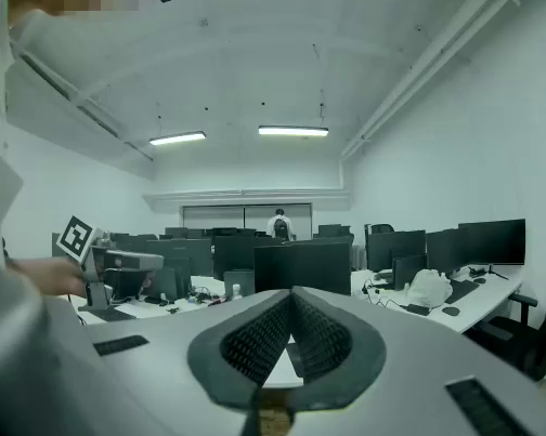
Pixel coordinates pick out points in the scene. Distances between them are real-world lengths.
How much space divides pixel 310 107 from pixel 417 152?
201.6 cm

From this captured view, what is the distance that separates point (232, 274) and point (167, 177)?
422.5cm

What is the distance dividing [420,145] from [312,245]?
225.0 cm

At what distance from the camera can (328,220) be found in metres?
4.08

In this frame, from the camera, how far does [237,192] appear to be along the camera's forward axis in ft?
12.13

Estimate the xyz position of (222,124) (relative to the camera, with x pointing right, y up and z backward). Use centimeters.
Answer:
(-111.7, 196.7, -315.7)

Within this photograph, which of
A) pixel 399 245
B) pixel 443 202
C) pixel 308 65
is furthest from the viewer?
pixel 308 65

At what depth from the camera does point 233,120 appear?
303.3cm

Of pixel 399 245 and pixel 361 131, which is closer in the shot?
pixel 399 245

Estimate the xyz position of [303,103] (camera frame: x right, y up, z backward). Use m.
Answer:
(0.515, 2.074, -2.515)

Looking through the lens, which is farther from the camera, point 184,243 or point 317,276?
point 184,243

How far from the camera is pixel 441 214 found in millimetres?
1380

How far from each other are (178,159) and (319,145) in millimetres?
3799

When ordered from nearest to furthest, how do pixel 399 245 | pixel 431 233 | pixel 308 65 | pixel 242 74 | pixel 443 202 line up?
pixel 431 233, pixel 399 245, pixel 443 202, pixel 308 65, pixel 242 74

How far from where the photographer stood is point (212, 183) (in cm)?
397.4

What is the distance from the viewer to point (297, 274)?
85.8 cm

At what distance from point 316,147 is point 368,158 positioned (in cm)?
139.7

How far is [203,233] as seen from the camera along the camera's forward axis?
4136mm

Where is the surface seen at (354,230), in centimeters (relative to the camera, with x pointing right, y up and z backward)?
(206.6, -35.1, -382.8)

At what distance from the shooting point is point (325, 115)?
2.77m

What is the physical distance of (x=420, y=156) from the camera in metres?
1.63

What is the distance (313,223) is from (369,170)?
1.88m

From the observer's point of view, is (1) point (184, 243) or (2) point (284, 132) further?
(2) point (284, 132)
